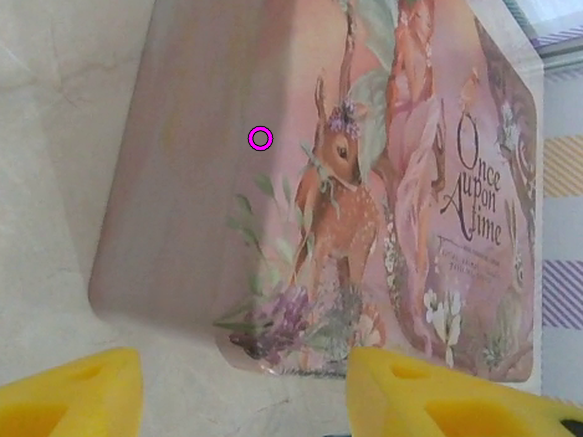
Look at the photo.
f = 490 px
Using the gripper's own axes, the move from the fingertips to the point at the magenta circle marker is 0.5cm to the right, 2.6cm up and 5.9cm forward.
